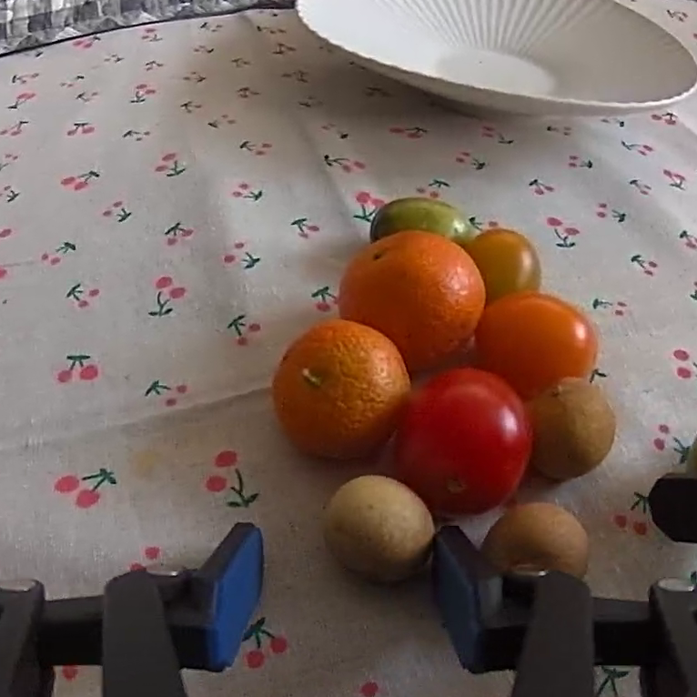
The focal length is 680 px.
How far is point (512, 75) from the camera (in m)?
0.348
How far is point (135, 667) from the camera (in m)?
0.074
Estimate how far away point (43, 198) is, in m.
0.272
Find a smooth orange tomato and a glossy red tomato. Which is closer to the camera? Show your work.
Smooth orange tomato: at (535, 343), depth ≈ 19.2 cm
Glossy red tomato: at (462, 440), depth ≈ 16.4 cm
Depths: 16.4 < 19.2
Closer: glossy red tomato
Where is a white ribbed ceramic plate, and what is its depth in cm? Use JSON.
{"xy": [358, 6], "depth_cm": 34.6}
